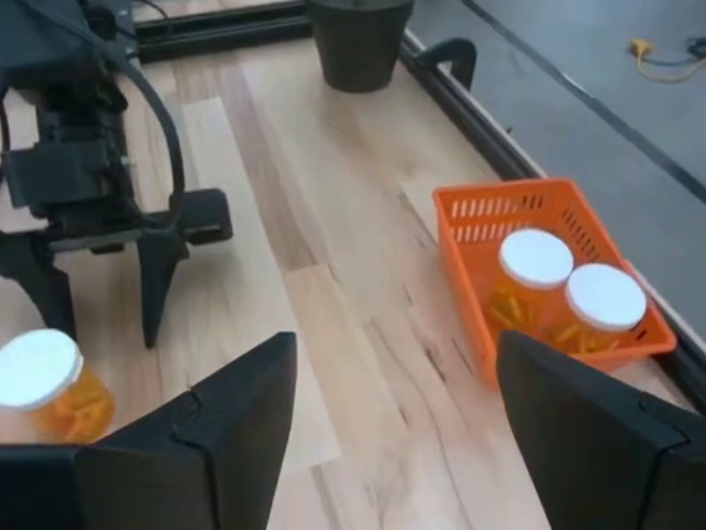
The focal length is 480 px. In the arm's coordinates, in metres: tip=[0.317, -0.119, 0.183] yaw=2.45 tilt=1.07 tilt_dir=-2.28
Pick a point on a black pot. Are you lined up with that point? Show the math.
Black pot: pixel (359, 27)
Spot straight below the gripper: below the picture
Gap right in the picture ≈ -0.001 m
Gap up in the picture ≈ 0.430 m
Picture right, in the arm's axes = (cos(yaw), sin(yaw)) = (cos(2.45), sin(2.45)) = (-0.770, 0.638)
Picture up, in the arm's axes = (-sin(yaw), cos(yaw)) = (-0.638, -0.770)
Move = gap right × picture right + gap up × picture up = -0.001 × (-0.770, 0.638) + 0.430 × (-0.638, -0.770) = (-0.274, -0.332) m
Goal = tip + move = (0.317, -0.119) + (-0.274, -0.332) = (0.043, -0.451) m
Length of the move = √((-0.274)² + (-0.332)²) = 0.430 m
Lined up (within 0.02 m)? 0.430 ≥ 0.02, so no
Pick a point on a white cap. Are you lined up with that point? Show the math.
White cap: pixel (36, 365)
Spot straight below the gripper: below the picture
Gap right in the picture ≈ -0.173 m
Gap up in the picture ≈ 0.066 m
Picture right, in the arm's axes = (cos(yaw), sin(yaw)) = (cos(2.45), sin(2.45)) = (-0.770, 0.638)
Picture up, in the arm's axes = (-sin(yaw), cos(yaw)) = (-0.638, -0.770)
Move = gap right × picture right + gap up × picture up = -0.173 × (-0.770, 0.638) + 0.066 × (-0.638, -0.770) = (0.091, -0.161) m
Goal = tip + move = (0.317, -0.119) + (0.091, -0.161) = (0.408, -0.280) m
Length of the move = √(0.091² + (-0.161)²) = 0.185 m
Lined up (within 0.02 m)? 0.185 ≥ 0.02, so no
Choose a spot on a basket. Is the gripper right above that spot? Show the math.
Basket: pixel (484, 211)
Spot straight below the gripper: below the picture
Gap right in the picture ≈ 0.097 m
Gap up in the picture ≈ 0.221 m
Picture right, in the arm's axes = (cos(yaw), sin(yaw)) = (cos(2.45), sin(2.45)) = (-0.770, 0.638)
Picture up, in the arm's axes = (-sin(yaw), cos(yaw)) = (-0.638, -0.770)
Move = gap right × picture right + gap up × picture up = 0.097 × (-0.770, 0.638) + 0.221 × (-0.638, -0.770) = (-0.216, -0.108) m
Goal = tip + move = (0.317, -0.119) + (-0.216, -0.108) = (0.101, -0.227) m
Length of the move = √((-0.216)² + (-0.108)²) = 0.241 m
Lined up (within 0.02 m)? 0.241 ≥ 0.02, so no
